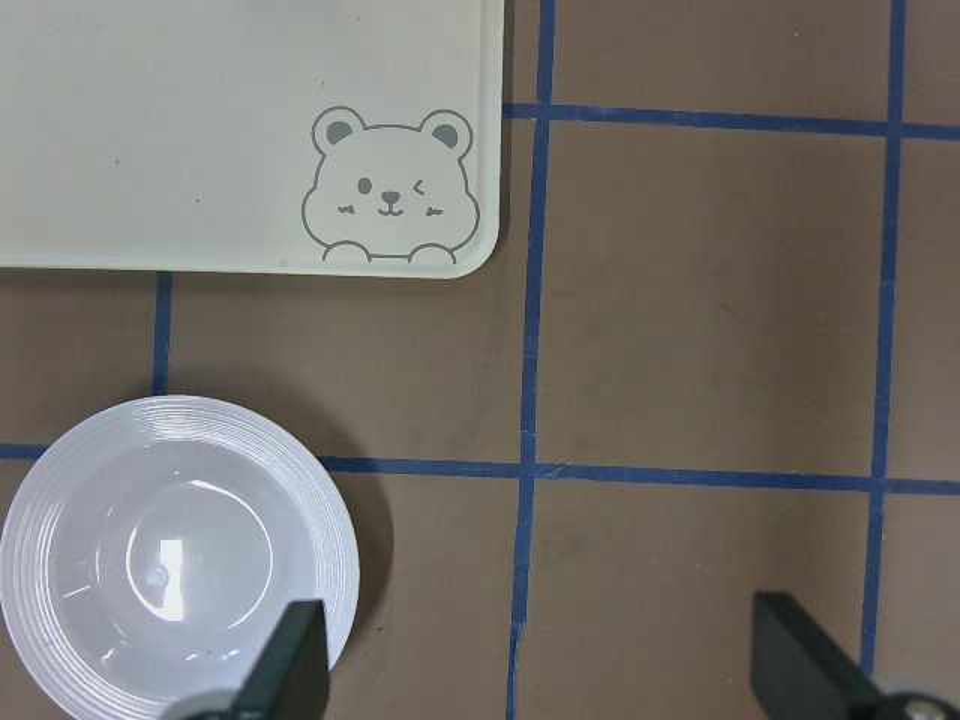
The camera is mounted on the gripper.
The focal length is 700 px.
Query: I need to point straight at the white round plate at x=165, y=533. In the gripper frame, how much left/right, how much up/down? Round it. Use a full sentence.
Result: The sideways and vertical offset from the gripper's axis to the white round plate at x=165, y=533 is 0.22 m to the left and 0.09 m down.
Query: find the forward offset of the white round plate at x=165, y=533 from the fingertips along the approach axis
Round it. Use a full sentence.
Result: The fingertips would draw level with the white round plate at x=165, y=533 after a forward move of 0.29 m.
